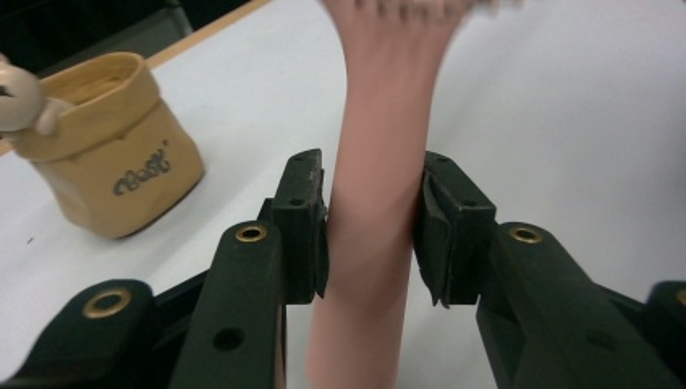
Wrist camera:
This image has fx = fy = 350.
physical length of the pouch (centimeters):
10
range to the pouch (centimeters):
18
